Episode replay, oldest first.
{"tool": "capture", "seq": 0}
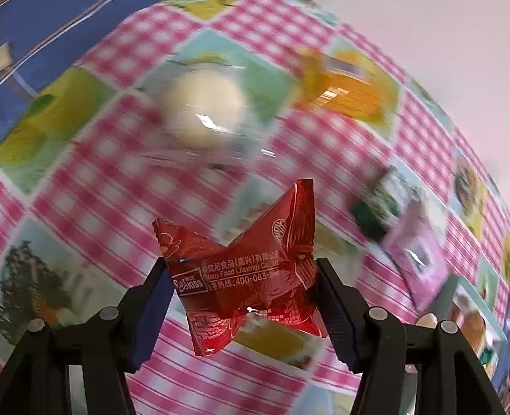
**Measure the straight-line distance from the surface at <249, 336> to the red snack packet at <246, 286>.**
94 mm.

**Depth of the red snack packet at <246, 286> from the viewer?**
99 mm.

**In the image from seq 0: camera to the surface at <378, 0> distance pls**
252 mm.

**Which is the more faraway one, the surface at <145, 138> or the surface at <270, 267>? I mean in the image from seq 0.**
The surface at <145, 138>.

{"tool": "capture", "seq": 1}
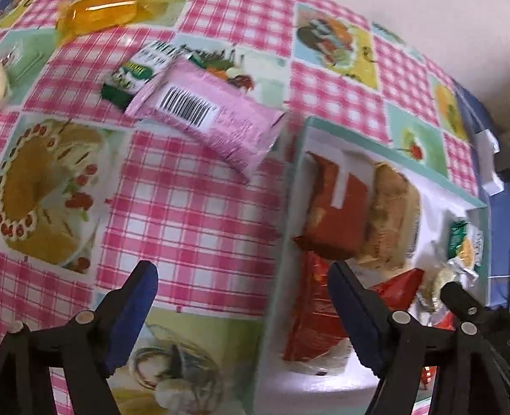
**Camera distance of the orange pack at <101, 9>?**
166 mm.

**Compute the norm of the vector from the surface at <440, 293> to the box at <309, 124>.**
166 mm.

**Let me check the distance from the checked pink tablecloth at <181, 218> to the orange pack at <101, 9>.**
222 mm.

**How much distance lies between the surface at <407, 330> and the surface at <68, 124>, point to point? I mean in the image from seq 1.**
251 mm.

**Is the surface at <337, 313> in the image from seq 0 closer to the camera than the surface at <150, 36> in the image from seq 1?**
Yep.

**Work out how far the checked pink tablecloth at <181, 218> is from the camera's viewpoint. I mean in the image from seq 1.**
180 mm.

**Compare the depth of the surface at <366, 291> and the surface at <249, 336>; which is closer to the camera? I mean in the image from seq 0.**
The surface at <249, 336>.

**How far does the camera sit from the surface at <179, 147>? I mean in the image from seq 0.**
188 mm.

